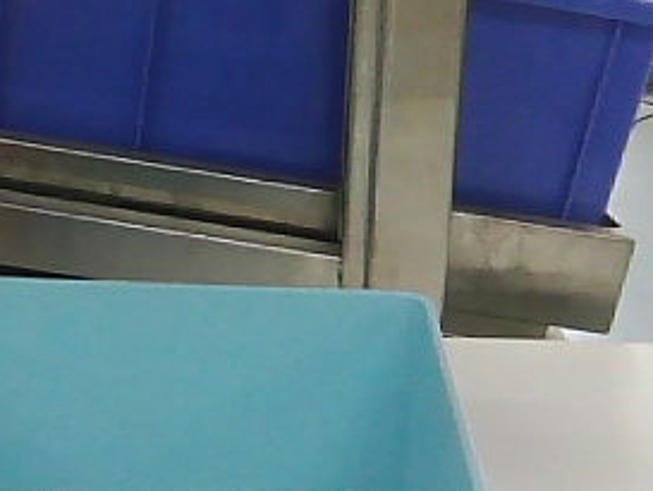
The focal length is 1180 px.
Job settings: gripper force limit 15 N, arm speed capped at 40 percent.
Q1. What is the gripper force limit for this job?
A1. The gripper force limit is 15 N.

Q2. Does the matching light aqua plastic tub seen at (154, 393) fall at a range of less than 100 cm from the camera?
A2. yes

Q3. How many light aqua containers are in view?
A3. Just one

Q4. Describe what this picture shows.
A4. A light aqua plastic container sits in the foreground by a pale surface, with deep blue plastic behind it held in a metal frame.

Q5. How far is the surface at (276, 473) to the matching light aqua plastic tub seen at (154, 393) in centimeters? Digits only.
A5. 6.2

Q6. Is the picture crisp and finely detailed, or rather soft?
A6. It is rather soft, with little fine detail.

